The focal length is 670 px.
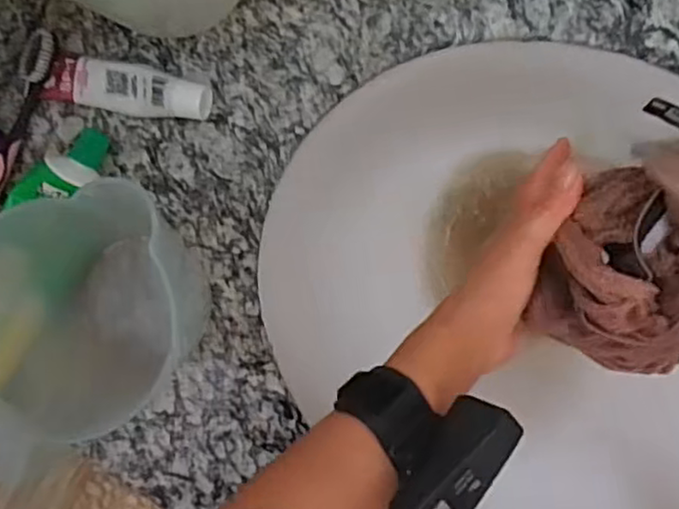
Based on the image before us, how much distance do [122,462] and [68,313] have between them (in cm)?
9.7

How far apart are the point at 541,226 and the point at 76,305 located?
27.4cm

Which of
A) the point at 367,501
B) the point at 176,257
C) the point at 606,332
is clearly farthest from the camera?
the point at 176,257

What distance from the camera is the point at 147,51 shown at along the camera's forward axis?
16.03 inches

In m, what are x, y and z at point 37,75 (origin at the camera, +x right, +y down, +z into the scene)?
(-0.178, -0.106, 0.398)

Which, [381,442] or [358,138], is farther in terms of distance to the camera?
[358,138]

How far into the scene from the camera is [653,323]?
0.348 m

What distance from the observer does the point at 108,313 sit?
41.2 centimetres

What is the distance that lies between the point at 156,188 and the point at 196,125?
45 millimetres

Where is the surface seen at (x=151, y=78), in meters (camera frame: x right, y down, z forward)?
(-0.109, -0.102, 0.391)

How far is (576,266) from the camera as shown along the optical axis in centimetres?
35.5

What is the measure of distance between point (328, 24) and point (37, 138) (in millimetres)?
192

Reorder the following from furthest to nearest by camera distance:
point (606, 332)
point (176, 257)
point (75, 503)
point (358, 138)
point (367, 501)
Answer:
1. point (75, 503)
2. point (358, 138)
3. point (176, 257)
4. point (606, 332)
5. point (367, 501)

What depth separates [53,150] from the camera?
1.361 ft

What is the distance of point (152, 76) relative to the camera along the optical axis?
0.391 metres

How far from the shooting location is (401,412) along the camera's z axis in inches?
13.90

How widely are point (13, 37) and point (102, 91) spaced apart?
57mm

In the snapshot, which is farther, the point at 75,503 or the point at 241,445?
the point at 75,503

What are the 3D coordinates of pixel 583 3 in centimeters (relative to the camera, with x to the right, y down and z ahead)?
(13.8, -14.2, 38.1)

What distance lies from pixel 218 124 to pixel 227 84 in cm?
2.5

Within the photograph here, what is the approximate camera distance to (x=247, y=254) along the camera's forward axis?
40.8 cm

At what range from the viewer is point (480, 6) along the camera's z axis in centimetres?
38.7
